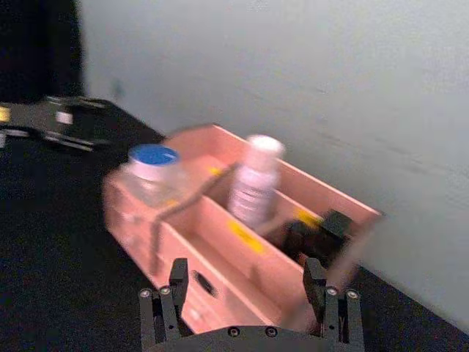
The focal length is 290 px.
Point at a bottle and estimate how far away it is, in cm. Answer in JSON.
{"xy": [256, 177], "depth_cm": 29.4}
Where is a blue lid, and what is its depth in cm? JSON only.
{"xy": [150, 154], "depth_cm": 33.5}
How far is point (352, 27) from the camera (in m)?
0.369
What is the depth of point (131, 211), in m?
0.363
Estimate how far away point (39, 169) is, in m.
0.515
